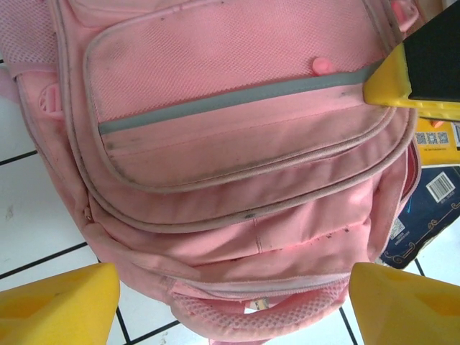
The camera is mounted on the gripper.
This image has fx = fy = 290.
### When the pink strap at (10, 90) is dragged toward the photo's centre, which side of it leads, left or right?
Right

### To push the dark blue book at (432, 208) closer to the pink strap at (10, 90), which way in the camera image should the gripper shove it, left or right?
Left

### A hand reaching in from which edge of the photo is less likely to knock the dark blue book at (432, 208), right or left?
Left

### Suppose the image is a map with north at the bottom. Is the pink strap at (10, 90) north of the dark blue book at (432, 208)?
No

